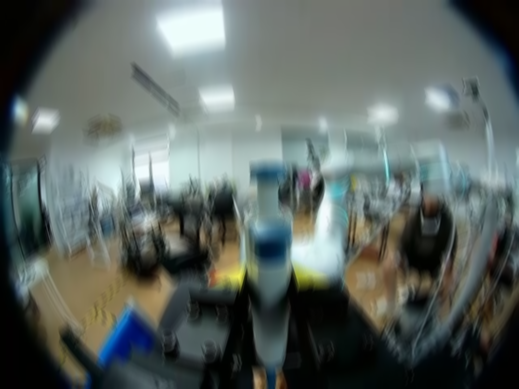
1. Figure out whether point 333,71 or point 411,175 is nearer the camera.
point 411,175
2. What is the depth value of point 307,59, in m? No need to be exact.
1.5m
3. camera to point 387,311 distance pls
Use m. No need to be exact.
1.0m
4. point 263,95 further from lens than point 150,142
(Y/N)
N
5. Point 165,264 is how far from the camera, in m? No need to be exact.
1.2m
